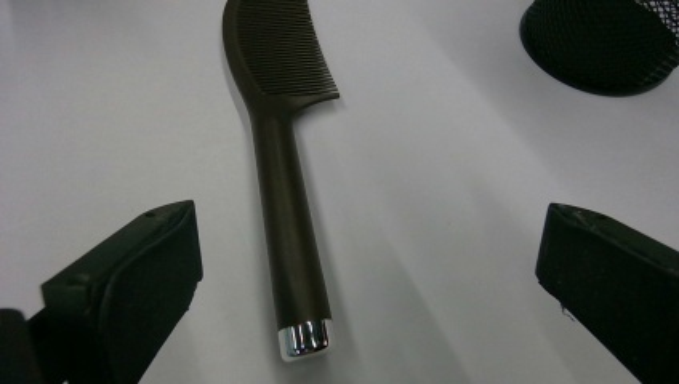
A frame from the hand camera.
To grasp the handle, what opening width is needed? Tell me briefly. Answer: roughly 0.018 m
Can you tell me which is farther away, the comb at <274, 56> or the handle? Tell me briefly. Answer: Looks like the comb.
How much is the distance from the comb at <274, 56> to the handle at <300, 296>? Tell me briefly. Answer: Close to 0.132 m.
